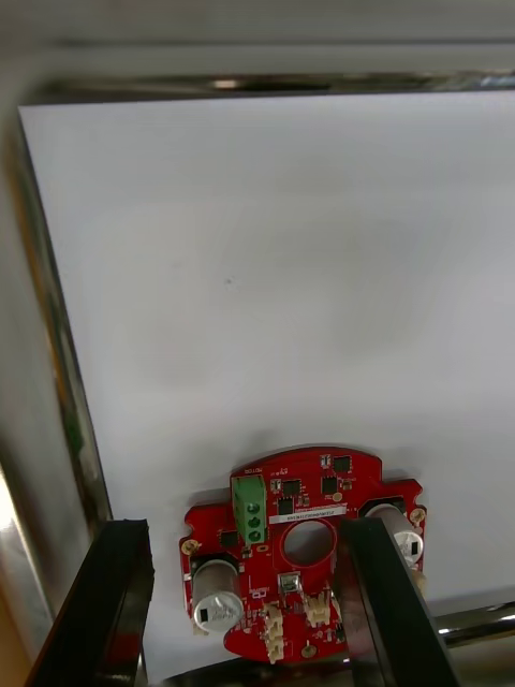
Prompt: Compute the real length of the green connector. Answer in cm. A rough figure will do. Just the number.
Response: 2

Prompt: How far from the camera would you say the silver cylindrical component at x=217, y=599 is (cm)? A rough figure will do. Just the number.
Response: 13

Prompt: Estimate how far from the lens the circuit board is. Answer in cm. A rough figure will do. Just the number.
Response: 15

